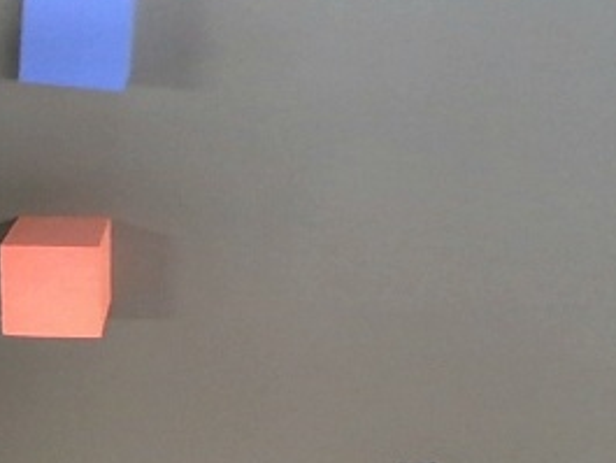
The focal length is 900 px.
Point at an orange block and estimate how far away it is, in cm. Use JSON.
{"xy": [54, 257], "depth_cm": 55.6}
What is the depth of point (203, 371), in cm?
63.2
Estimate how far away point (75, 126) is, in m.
0.590
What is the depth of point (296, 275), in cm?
61.2
